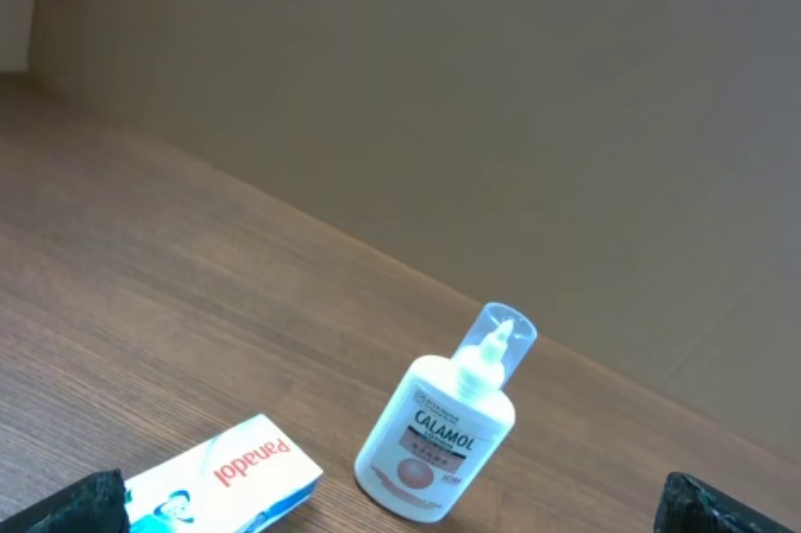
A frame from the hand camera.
Prompt: Before the grasp: does the white label @ (434, 447) fit within a 10 cm grip aperture? Write 1 for yes and 0 for no.
Response: 1

Prompt: At what distance from the camera does the white label @ (434, 447) appear, in cm?
Response: 29.4

